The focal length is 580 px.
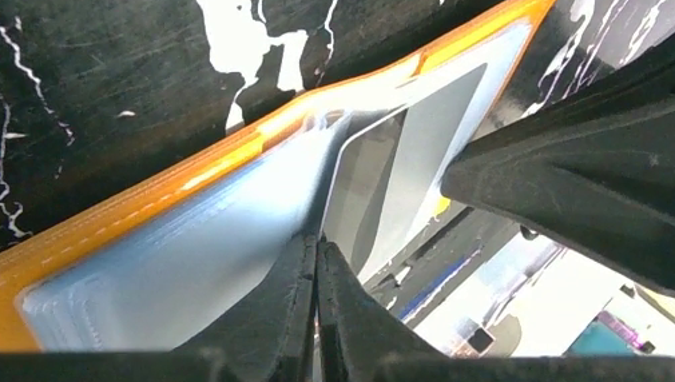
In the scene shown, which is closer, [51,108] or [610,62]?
[51,108]

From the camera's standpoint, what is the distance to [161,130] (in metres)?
0.094

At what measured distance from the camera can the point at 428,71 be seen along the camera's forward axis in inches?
5.34

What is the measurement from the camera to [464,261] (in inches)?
15.13

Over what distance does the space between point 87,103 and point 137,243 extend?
26mm

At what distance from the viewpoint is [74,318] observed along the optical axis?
0.307 feet

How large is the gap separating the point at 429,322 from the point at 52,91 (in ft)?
1.308

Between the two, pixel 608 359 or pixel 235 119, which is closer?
pixel 608 359

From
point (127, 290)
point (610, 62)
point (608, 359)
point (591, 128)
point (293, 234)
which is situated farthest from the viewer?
point (610, 62)

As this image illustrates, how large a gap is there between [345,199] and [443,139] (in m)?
0.041

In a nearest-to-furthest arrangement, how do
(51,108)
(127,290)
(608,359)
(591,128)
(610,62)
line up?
1. (608,359)
2. (51,108)
3. (127,290)
4. (591,128)
5. (610,62)

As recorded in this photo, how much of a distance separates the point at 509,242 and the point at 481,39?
0.337 meters

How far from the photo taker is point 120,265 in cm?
9.5

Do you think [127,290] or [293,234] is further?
[293,234]

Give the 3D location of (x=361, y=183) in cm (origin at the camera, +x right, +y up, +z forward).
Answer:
(0.6, 0.2, 14.6)

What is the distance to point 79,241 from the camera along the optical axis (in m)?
0.088

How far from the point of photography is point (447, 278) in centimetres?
37.8

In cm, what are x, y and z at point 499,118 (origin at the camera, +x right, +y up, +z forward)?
(6.3, 2.8, 22.6)

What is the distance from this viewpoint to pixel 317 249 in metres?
0.132

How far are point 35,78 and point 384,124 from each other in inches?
3.19

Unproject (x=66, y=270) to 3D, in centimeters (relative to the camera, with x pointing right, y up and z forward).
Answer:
(-4.2, -1.2, 8.9)

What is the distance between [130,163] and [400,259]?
7.72 inches

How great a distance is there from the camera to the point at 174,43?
84mm
